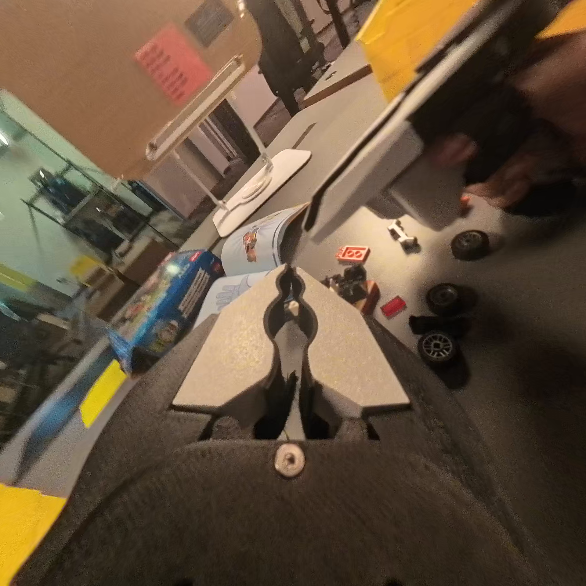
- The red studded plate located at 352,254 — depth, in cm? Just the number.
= 23.1
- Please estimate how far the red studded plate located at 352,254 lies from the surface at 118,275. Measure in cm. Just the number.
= 308.7
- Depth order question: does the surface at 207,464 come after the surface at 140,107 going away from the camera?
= No.
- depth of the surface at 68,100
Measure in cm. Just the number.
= 34.1
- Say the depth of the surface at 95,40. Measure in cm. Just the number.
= 33.9
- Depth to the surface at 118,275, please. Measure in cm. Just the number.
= 263.8
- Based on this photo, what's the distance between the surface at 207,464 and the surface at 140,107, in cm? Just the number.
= 49.4
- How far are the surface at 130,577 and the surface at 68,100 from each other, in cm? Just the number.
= 52.0
